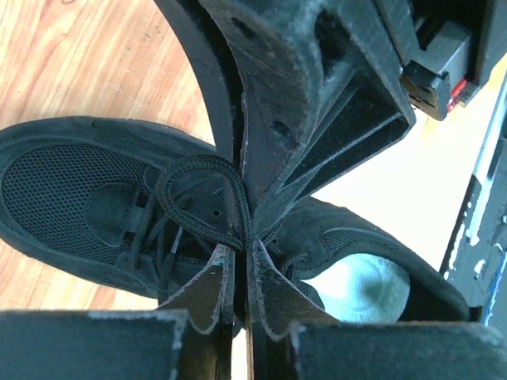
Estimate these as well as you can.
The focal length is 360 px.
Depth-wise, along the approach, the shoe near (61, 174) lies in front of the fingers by 0.034 metres.
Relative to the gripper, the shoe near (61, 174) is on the left.
